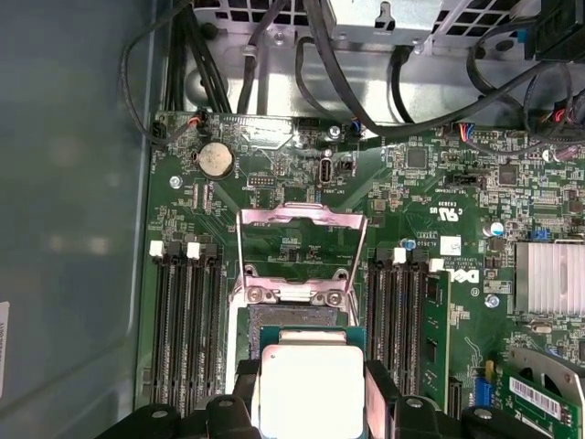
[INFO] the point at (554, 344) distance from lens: 9 in.
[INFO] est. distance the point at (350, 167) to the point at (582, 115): 6 in.
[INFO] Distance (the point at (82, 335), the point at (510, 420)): 6 in.
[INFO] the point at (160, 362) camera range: 8 in.
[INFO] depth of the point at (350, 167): 8 in.
